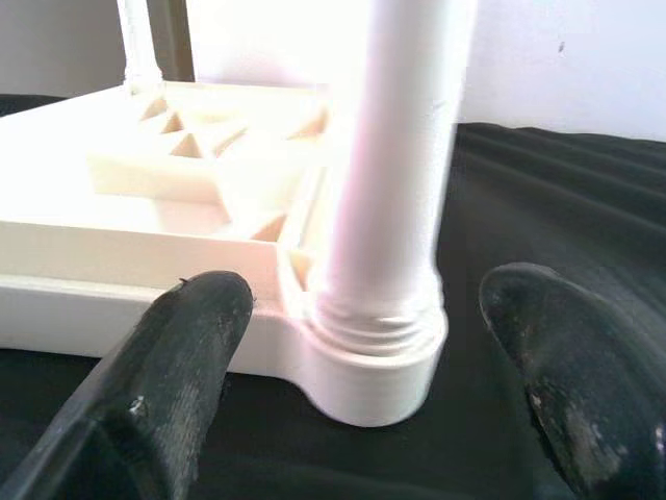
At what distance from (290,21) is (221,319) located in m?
0.58

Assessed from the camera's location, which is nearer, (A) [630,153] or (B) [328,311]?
(B) [328,311]

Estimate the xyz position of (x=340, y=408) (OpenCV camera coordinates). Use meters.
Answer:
(0.002, 0.059, 0.150)

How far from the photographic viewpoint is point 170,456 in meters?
0.06

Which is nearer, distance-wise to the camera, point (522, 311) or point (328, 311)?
point (522, 311)

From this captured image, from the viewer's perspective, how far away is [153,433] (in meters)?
0.06

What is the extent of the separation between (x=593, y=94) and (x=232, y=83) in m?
0.50

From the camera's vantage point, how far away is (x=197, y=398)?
2.72 inches

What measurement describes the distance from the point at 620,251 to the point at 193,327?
0.35 meters

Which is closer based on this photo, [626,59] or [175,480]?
[175,480]

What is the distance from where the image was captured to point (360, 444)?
5.88 inches

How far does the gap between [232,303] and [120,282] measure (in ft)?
0.32

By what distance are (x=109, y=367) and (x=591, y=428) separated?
72mm

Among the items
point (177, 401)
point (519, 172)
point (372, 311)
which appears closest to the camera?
point (177, 401)

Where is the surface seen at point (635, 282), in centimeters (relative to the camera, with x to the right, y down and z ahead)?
(20.5, 2.6, 28.6)

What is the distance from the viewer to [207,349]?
0.242ft

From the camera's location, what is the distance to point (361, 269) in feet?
0.42

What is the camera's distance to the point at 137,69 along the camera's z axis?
52.7 cm

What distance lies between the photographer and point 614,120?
1.910 ft

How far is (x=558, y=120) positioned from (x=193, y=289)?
638 mm

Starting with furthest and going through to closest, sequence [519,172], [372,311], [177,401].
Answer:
[519,172] → [372,311] → [177,401]

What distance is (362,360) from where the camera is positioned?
5.44 inches

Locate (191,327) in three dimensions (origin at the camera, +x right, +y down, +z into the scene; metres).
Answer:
(-0.024, 0.014, 0.071)
